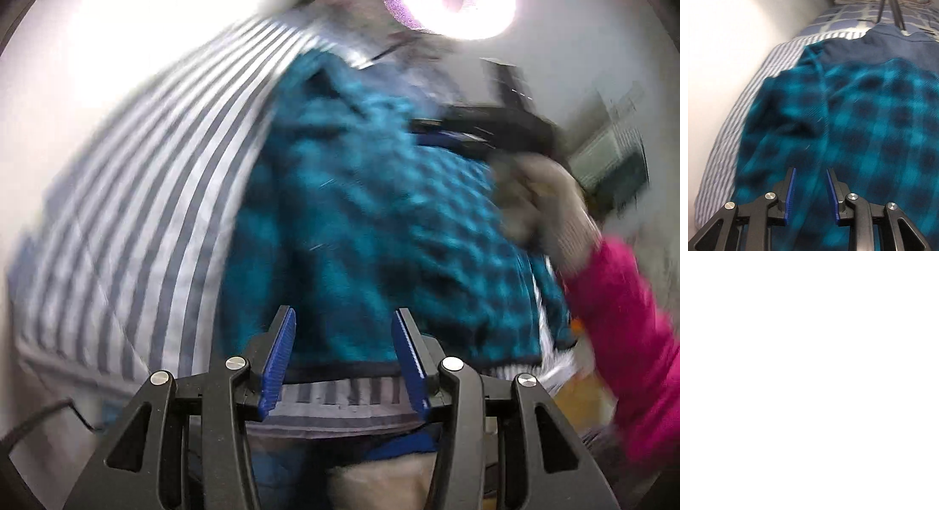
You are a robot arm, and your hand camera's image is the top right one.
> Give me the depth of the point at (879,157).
That's 17.0 centimeters.
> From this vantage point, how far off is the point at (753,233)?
4.4 centimeters or so.
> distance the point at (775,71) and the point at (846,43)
It comes to 24.3 centimeters.
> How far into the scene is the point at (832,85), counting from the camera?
It's about 26.0 centimeters away.
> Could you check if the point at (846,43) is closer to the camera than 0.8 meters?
yes
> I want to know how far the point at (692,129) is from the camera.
Maybe 33.0 centimeters.
